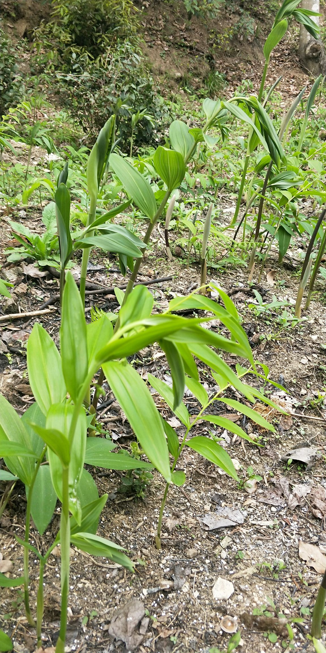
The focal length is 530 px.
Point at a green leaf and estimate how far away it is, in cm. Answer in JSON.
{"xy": [73, 339], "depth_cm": 59.3}
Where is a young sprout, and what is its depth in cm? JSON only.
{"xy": [167, 225], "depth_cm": 155.0}
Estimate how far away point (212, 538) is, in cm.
94.5
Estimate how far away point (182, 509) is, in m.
0.99
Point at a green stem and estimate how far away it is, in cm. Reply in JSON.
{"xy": [27, 538], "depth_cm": 73.5}
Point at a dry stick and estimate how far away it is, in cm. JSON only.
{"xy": [107, 290], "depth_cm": 142.6}
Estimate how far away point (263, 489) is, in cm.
105.5
